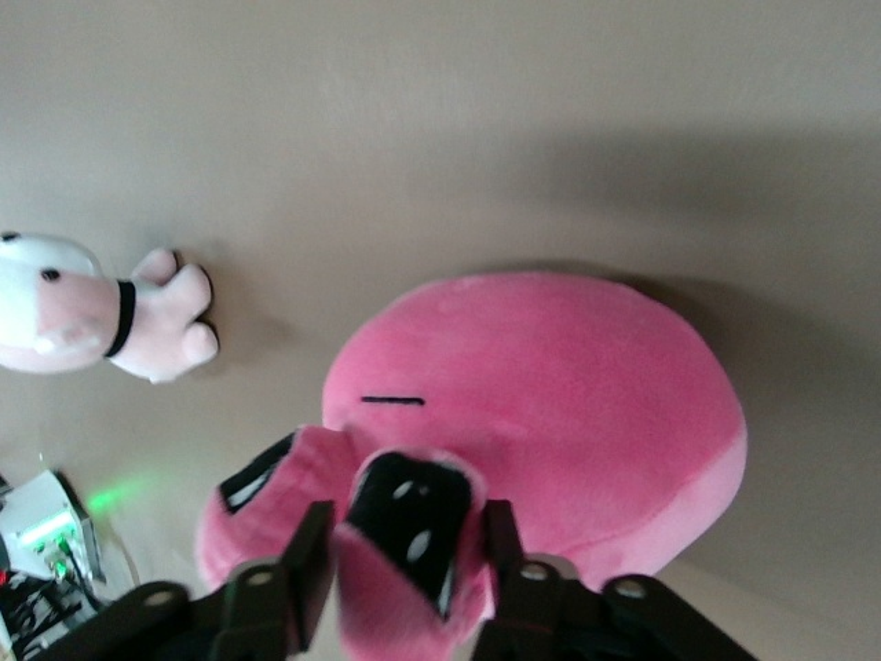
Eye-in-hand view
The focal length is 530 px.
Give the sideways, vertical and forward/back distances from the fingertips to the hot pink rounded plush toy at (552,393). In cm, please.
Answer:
4.9 cm right, 3.6 cm up and 2.4 cm forward.
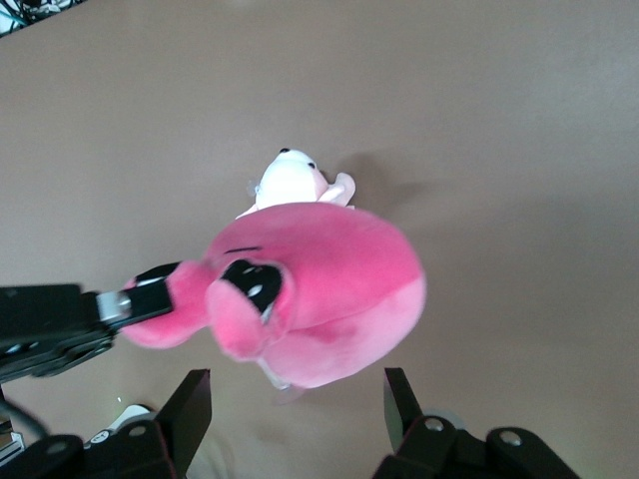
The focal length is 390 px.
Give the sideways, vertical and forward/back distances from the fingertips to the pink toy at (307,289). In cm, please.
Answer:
0.2 cm right, 2.2 cm up and 7.2 cm forward.
